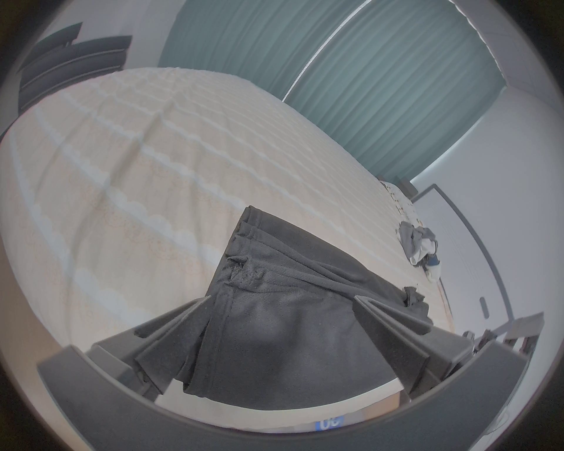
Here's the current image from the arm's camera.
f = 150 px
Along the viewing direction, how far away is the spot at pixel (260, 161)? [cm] 26.6cm
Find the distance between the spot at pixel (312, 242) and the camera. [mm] 195mm
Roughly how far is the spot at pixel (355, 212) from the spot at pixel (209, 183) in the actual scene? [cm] 36.8cm
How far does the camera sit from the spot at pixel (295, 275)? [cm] 15.8cm
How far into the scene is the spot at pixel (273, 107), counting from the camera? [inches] 24.8in
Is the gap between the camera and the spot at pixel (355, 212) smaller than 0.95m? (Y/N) Y
